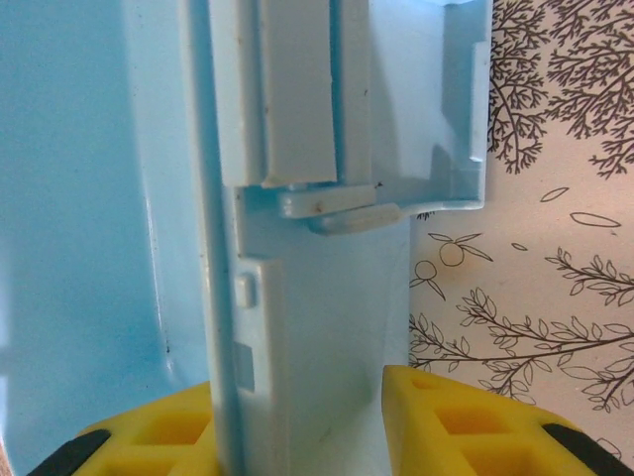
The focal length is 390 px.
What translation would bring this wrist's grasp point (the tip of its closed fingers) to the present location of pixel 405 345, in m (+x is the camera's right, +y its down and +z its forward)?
(0.024, -0.004, 0.019)

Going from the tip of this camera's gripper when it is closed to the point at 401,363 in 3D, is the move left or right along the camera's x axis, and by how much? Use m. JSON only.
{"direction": "right", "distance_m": 0.022}

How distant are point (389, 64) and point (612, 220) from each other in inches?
2.32

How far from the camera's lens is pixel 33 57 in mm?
140

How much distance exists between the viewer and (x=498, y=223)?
0.316 feet

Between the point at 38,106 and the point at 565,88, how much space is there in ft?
0.554

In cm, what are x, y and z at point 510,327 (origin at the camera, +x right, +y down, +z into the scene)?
(4.9, 2.3, 9.8)

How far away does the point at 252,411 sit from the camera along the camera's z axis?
0.059 m

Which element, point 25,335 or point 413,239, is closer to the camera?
point 413,239

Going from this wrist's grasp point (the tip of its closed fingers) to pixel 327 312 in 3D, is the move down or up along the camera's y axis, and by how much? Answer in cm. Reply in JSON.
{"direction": "up", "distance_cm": 2.2}

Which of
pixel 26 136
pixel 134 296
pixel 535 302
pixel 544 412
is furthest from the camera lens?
pixel 134 296

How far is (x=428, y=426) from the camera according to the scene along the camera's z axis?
2.49 inches

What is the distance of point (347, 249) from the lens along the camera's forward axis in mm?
77

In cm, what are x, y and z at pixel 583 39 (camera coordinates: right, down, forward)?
(5.5, -4.2, 8.0)

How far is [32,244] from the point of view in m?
0.145

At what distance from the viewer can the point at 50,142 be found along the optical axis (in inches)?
5.70

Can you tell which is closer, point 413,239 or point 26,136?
point 413,239

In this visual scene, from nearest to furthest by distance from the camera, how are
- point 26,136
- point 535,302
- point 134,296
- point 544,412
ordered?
point 544,412 → point 535,302 → point 26,136 → point 134,296

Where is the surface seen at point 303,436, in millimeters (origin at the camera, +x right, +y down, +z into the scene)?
(-3, 35, 67)

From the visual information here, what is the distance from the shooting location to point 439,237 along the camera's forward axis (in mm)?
106

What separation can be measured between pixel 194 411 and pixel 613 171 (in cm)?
9.7

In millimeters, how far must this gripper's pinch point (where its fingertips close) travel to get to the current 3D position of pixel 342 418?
13

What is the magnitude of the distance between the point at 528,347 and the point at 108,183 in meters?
0.162

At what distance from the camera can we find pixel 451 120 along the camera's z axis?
96mm

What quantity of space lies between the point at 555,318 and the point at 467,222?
3.1 cm

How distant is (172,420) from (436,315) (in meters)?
0.073

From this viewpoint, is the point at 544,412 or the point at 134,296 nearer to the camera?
the point at 544,412
